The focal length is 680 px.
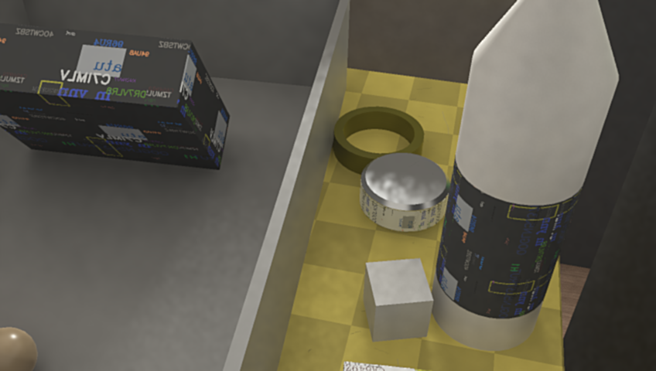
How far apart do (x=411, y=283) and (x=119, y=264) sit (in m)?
0.26

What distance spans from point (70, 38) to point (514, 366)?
45.2 cm

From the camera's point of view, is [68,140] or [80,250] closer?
[80,250]

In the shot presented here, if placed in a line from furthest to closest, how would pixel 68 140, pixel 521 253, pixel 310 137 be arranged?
1. pixel 68 140
2. pixel 310 137
3. pixel 521 253

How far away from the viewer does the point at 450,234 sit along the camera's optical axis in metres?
0.50

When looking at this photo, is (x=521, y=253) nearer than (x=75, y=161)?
Yes

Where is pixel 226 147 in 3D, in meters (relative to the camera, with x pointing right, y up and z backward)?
(-0.109, 0.041, -0.731)

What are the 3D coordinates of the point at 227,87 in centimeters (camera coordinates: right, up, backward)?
(-12.1, 11.8, -82.2)

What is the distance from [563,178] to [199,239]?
1.098ft

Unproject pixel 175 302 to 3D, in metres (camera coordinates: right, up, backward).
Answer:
(-0.127, -0.098, -0.566)

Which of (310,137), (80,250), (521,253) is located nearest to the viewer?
(521,253)

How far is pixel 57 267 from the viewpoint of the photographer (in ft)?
1.95

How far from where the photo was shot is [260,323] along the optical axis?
16.83 inches

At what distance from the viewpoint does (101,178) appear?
688 millimetres

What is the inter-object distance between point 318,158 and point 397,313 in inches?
6.90

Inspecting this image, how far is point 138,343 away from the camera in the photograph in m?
0.53

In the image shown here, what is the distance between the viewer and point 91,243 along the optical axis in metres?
0.62

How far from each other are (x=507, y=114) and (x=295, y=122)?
15.46 inches

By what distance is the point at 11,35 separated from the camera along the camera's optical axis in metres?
0.58

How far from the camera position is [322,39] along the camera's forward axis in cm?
78.4

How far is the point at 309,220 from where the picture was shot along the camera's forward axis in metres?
0.61

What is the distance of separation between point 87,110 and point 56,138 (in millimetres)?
110

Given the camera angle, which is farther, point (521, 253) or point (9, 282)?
point (9, 282)
